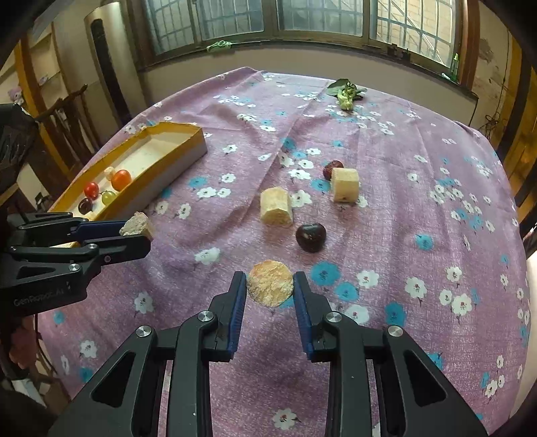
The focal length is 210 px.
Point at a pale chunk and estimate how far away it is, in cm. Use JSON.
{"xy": [277, 211], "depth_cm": 19.2}
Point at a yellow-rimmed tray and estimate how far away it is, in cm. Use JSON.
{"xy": [155, 155], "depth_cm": 31.9}
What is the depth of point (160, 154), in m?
0.318
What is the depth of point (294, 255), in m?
0.187
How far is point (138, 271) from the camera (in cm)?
18.2
